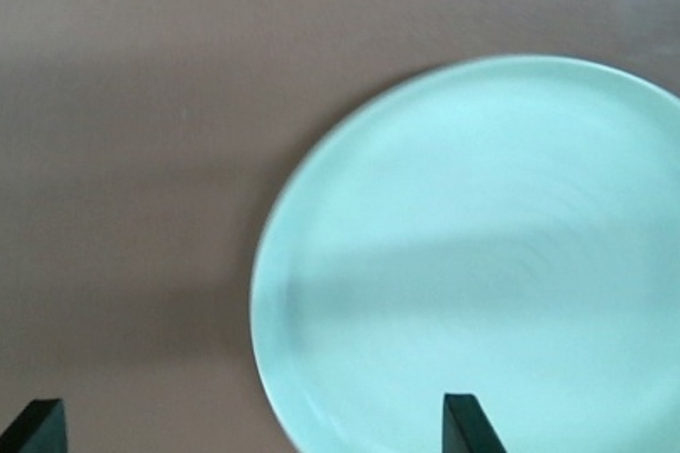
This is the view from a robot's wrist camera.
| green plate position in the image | <516, 294> |
